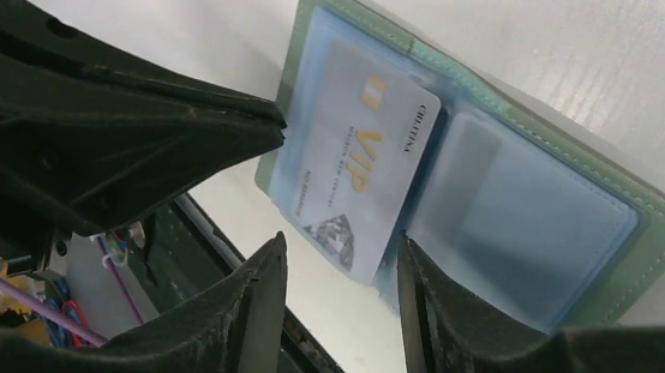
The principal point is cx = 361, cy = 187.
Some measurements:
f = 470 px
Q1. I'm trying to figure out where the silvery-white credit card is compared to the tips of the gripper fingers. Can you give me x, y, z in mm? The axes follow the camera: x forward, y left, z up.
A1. [26, -11, 45]

